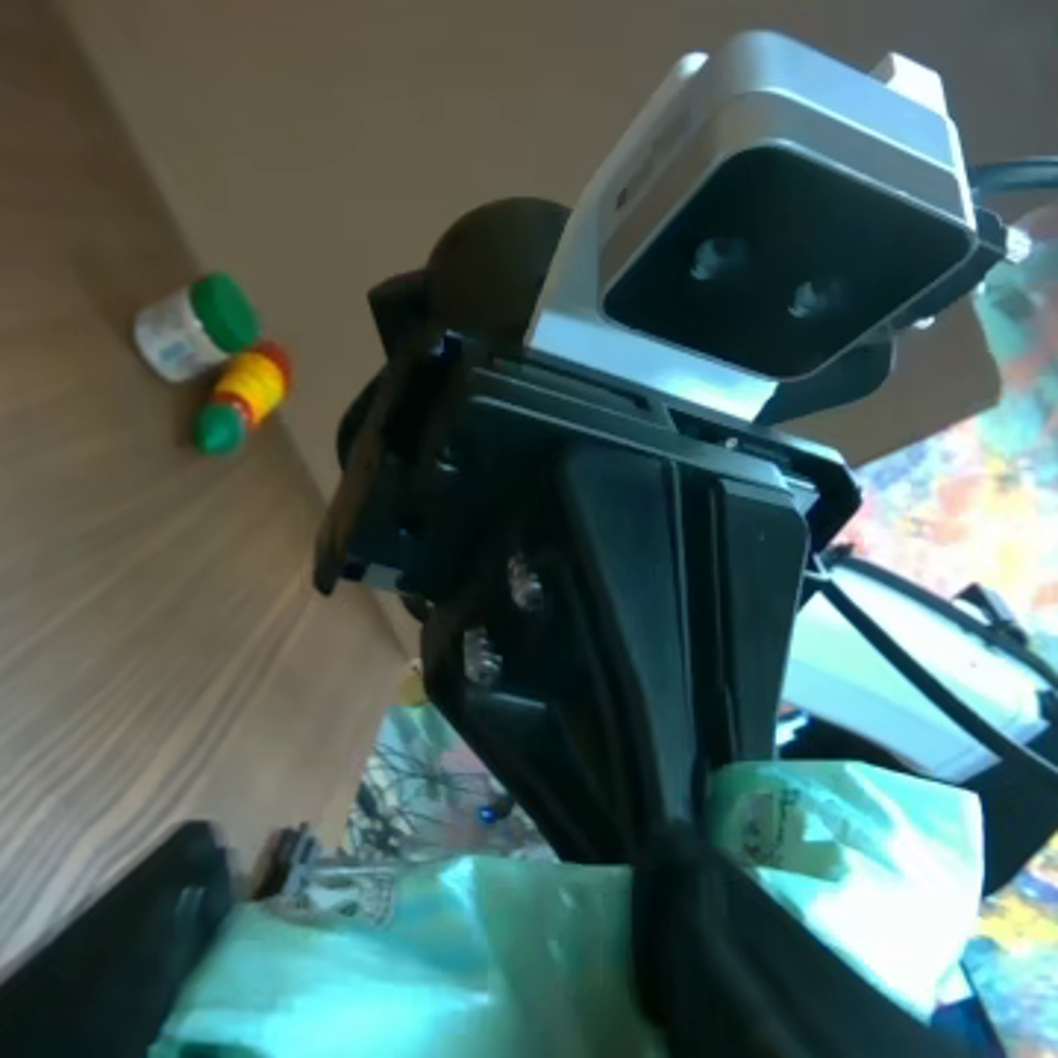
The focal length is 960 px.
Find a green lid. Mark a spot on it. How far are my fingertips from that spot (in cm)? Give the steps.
Where the fingertips would meet: pixel (433, 868), depth ≈ 9.5 cm
Green lid: pixel (227, 318), depth ≈ 76.6 cm
Ahead = object depth - fingertip depth = 76.6 - 9.5 = 67.1 cm
Right of the fingertips ≈ -17.2 cm
Down from the fingertips ≈ -20.5 cm
Total distance = √(ahead² + right² + down²) = √(67.1² + (-17.2)² + (-20.5)²) = 72.2 cm
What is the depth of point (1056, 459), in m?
1.979
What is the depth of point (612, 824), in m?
0.142
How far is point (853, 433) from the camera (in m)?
0.921
